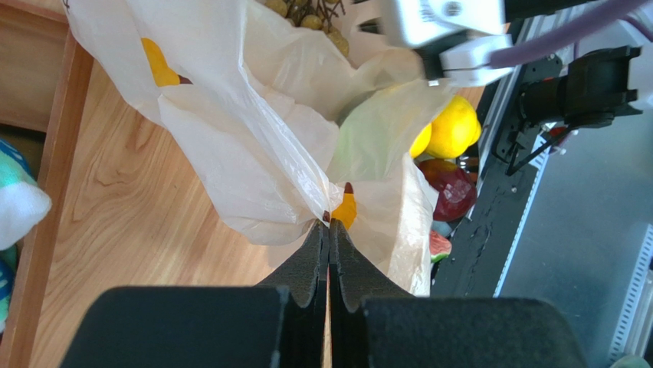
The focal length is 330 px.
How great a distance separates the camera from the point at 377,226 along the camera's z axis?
15.3 centimetres

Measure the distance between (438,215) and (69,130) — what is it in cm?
36.3

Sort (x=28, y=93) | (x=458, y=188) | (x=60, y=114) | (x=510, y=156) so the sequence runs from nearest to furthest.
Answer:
(x=60, y=114) < (x=28, y=93) < (x=458, y=188) < (x=510, y=156)

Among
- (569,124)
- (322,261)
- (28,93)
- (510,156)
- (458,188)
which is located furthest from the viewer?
(510,156)

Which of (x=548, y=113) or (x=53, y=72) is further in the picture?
(x=548, y=113)

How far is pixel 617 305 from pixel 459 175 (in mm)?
538

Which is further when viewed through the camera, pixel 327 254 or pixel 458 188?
pixel 458 188

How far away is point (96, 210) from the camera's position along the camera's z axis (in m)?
0.304

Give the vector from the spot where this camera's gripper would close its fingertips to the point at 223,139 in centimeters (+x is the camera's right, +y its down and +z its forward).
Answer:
(-5.3, -4.2, 1.6)

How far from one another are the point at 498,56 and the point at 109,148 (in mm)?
324

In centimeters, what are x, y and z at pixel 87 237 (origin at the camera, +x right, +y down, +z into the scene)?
(-22.5, 4.6, 30.2)

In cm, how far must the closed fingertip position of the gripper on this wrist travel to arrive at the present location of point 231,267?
23.9

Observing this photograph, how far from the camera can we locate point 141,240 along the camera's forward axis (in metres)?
0.319

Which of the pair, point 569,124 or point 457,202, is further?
point 569,124

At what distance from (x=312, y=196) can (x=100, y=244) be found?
268 millimetres

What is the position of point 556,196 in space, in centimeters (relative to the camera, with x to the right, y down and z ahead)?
(37.4, 1.6, 54.6)

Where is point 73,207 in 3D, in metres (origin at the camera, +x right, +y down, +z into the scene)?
(-0.234, 0.019, 0.297)

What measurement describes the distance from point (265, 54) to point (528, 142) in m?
0.419

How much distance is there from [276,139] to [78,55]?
0.230 meters

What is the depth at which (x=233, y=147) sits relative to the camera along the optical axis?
16.5 cm

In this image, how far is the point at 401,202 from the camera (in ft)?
0.509

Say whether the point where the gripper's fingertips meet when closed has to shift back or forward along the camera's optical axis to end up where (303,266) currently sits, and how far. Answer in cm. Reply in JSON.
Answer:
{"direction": "back", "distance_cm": 5.6}

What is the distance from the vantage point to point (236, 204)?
16.9 centimetres

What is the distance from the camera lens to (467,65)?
0.138 m

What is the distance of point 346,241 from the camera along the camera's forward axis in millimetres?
117

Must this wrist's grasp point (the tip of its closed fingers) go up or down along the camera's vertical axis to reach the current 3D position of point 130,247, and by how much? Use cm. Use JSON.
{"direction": "down", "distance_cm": 4.0}

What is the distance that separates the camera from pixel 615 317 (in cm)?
62.8
